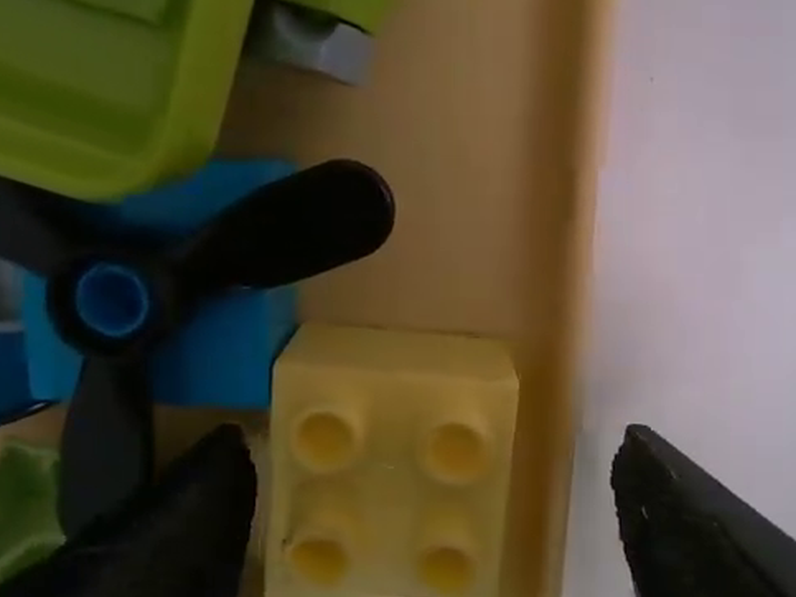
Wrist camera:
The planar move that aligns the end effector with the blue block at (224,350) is 2.7 cm left and 2.1 cm up.
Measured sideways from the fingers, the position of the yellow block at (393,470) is 0.5 cm left.
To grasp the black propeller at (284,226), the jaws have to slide left.
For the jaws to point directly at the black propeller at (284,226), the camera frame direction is up.
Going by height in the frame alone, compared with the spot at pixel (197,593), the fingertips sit higher.
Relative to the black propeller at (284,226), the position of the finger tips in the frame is lower.
